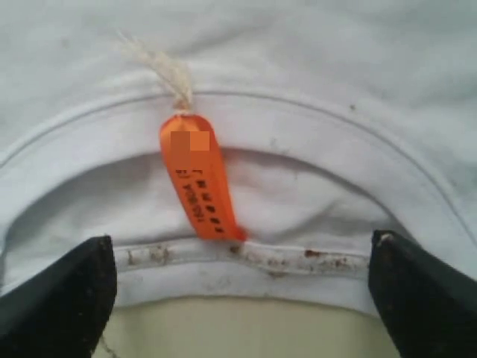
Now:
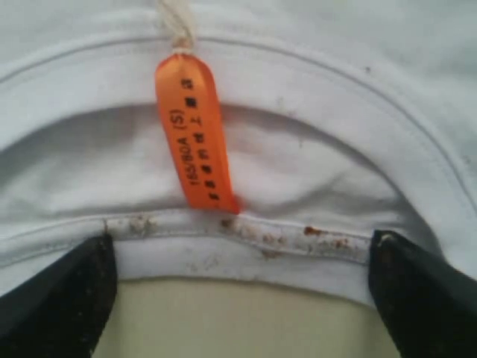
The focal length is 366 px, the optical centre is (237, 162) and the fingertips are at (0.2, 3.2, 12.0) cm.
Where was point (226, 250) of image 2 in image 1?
[237, 272]
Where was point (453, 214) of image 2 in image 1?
[443, 232]
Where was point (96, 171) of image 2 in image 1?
[119, 209]
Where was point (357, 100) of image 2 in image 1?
[344, 135]
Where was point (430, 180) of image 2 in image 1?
[419, 202]
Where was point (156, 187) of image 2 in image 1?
[171, 221]
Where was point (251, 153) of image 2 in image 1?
[251, 188]
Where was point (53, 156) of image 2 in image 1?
[82, 200]
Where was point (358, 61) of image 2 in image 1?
[345, 101]
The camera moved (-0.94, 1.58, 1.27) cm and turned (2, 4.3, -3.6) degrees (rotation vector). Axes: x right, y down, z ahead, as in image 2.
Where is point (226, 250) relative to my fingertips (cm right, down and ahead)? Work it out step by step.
In image 1: (237, 272)
Lens distortion: small
Without the rotation = (237, 272) rotated by (-2, -4.3, 3.6) degrees = (202, 285)
Shift in y = 285 − 250 = 35 px
Pixels from centre = 285 − 162 = 123 px
Depth = (focal length × move down − pixels from centre × move ahead) / shift = (366 × 1.58 − 123 × 1.27) / 35 = (578.28 − 156.21) / 35 = 422.07 / 35 = 12.1 cm
Right of the camera = (x − centre x) × depth / focal length = (226 − 237) × 12.1 / 366 = -0.4 cm
Down from the camera = (y − centre y) × depth / focal length = (250 − 162) × 12.1 / 366 = 2.9 cm
Offset = (right, down, depth) − fingertips = (-0.4, 2.9, 12.1) − (0.2, 3.2, 12.0) = (-0.6, -0.3, 0.1) cm
Is that point where the fingertips would close? yes
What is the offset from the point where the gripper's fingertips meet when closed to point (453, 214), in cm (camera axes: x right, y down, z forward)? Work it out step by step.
In image 1: (443, 232)
Lens distortion: small
Without the rotation = (443, 232) rotated by (-2, -4.3, 3.6) degrees = (405, 254)
Shift in x = 405 − 453 = -48 px
Pixels from centre = 405 − 237 = 168 px
Depth = (focal length × move right − pixels from centre × move ahead) / shift = (366 × (-0.94) − 168 × 1.27) / (-48) = (-344.04 − 213.36) / (-48) = -557.4 / (-48) = 11.6 cm
Right of the camera = (x − centre x) × depth / focal length = (453 − 237) × 11.6 / 366 = 6.8 cm
Down from the camera = (y − centre y) × depth / focal length = (214 − 162) × 11.6 / 366 = 1.6 cm
Offset = (right, down, depth) − fingertips = (6.8, 1.6, 11.6) − (0.2, 3.2, 12.0) = (6.6, -1.6, -0.4) cm
Is that point where the fingertips would close? no
